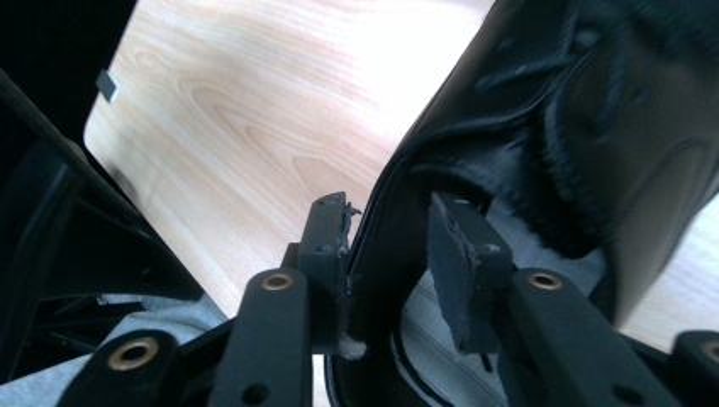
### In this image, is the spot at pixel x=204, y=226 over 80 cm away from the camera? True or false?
False

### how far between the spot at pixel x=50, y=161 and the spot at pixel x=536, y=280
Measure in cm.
39.6 cm

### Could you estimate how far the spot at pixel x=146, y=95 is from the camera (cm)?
37.8 cm

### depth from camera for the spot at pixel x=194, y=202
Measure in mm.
314 mm

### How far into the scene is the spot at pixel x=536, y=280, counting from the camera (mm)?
72 mm

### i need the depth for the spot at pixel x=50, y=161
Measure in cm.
32.0 cm

